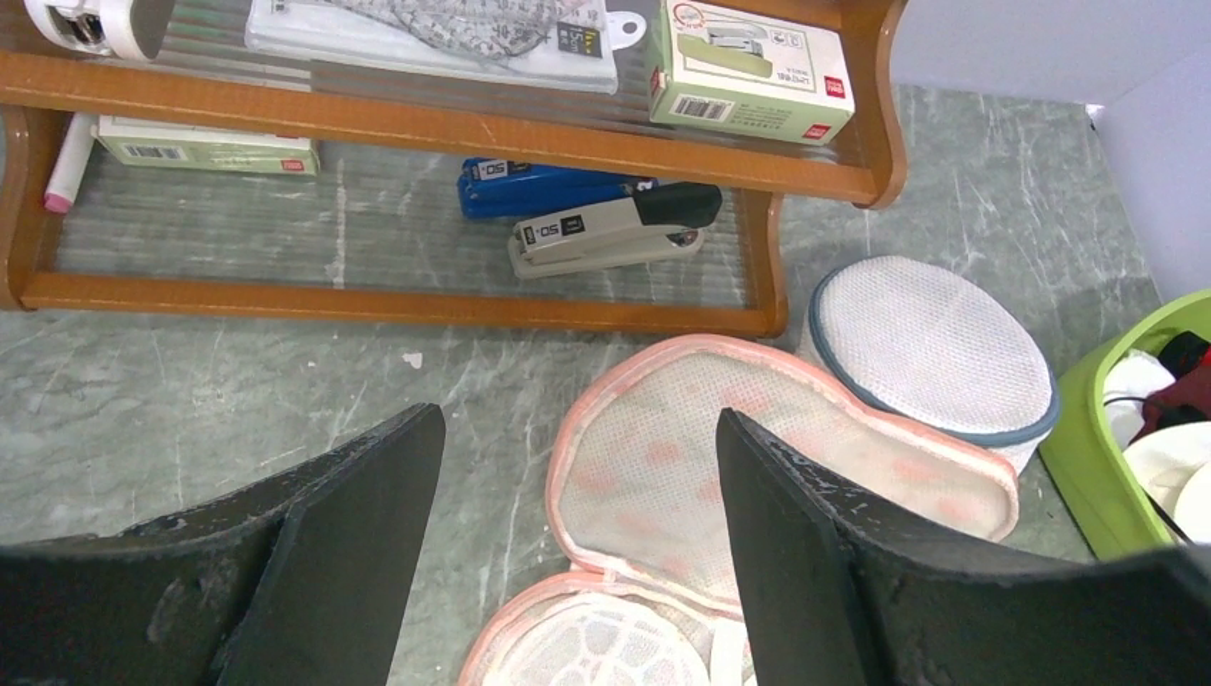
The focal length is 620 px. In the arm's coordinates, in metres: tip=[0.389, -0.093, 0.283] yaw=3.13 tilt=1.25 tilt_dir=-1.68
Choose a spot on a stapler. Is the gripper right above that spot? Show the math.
Stapler: at (614, 232)
Where the gripper would land: (475, 514)
Gap right in the image ≈ 0.072 m
Gap up in the image ≈ 0.182 m
Image right, in the arm's axes = (cos(yaw), sin(yaw)) = (cos(3.13), sin(3.13)) = (-1.000, 0.012)
Image up, in the arm's axes = (-sin(yaw), cos(yaw)) = (-0.012, -1.000)
Move = gap right * image right + gap up * image up = 0.072 * (-1.000, 0.012) + 0.182 * (-0.012, -1.000) = (-0.074, -0.181) m
Goal = tip + move = (0.389, -0.093) + (-0.074, -0.181) = (0.315, -0.274) m
Length of the move = sqrt((-0.074)^2 + (-0.181)^2) = 0.196 m
Lined up (within 0.02 m)? 0.196 >= 0.02, so no
